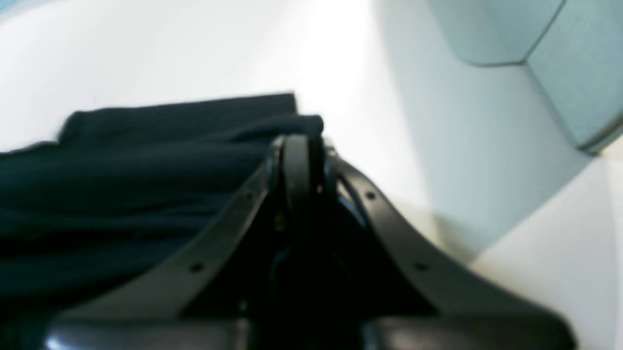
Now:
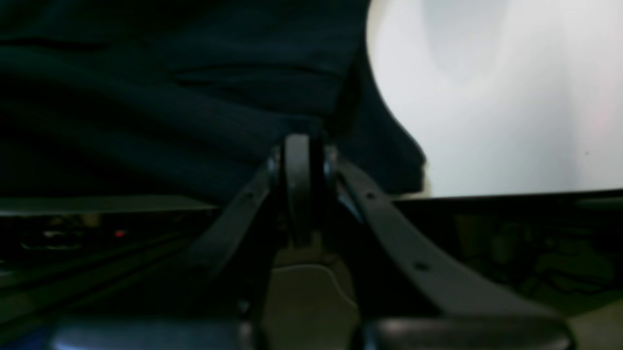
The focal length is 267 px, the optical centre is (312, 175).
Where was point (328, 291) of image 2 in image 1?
out of view
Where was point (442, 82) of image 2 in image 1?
out of view
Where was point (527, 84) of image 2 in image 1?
out of view
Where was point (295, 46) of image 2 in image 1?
out of view
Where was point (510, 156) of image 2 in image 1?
out of view
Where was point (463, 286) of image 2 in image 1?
on the gripper
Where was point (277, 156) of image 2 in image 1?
on the gripper
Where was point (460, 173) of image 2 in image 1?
out of view
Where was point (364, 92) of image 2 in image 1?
out of view
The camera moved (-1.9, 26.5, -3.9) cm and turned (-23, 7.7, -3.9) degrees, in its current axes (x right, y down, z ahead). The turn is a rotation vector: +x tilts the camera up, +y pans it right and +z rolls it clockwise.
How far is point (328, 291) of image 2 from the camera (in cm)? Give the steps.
Same point in image 1: out of view, so can't triangulate
Estimated depth ≈ 91.6 cm
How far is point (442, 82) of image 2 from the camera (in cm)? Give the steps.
Same point in image 1: out of view, so can't triangulate
Estimated depth ≈ 21.7 cm
